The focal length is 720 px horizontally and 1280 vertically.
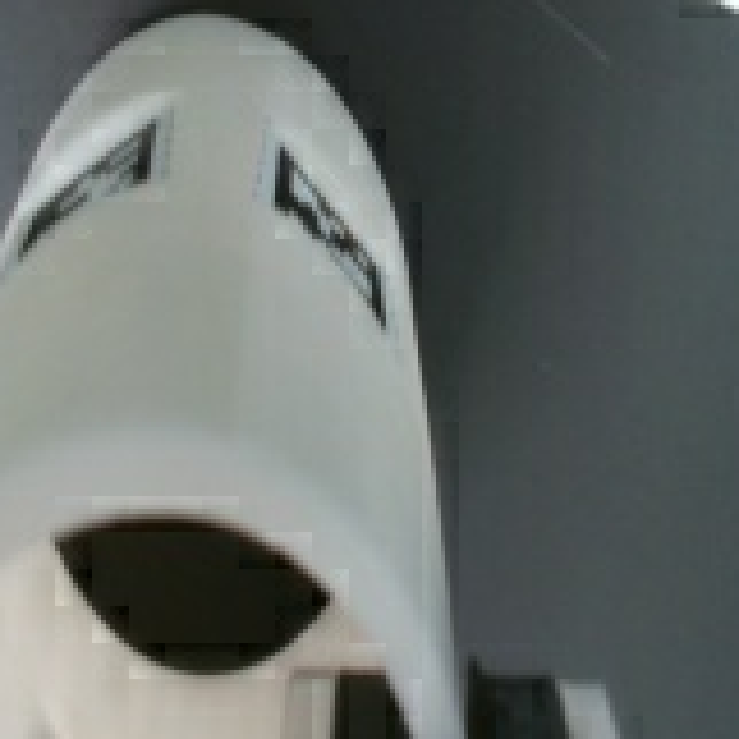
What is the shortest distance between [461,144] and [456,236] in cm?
1.2

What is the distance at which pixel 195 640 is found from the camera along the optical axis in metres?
0.15

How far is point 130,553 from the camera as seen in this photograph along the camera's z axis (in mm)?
135

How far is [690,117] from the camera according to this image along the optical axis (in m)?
0.17

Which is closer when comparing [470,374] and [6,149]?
[6,149]

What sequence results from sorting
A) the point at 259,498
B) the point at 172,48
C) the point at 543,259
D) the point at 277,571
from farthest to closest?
1. the point at 543,259
2. the point at 277,571
3. the point at 172,48
4. the point at 259,498

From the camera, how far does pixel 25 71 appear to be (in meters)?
0.15

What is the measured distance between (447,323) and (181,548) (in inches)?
2.63

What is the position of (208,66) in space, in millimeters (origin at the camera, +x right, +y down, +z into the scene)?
(-23, -25, 105)

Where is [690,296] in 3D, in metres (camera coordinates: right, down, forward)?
(0.080, -0.010, 0.178)

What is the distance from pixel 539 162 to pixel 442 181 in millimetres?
23

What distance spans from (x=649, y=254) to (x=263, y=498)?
0.14m

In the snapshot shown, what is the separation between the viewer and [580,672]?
7.50 inches

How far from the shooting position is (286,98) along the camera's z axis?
108 millimetres

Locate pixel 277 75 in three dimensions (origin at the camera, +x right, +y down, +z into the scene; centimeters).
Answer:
(-1.4, -2.5, 11.1)

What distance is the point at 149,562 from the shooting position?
13.8 cm

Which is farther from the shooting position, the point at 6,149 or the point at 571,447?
the point at 571,447

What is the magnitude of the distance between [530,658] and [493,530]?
0.077 feet

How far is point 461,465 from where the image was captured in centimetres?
17.7

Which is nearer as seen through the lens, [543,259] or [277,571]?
[277,571]

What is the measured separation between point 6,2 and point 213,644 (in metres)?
0.08

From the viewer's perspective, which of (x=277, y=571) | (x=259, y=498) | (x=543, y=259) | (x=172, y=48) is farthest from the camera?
(x=543, y=259)

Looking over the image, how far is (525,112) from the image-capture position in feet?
0.54
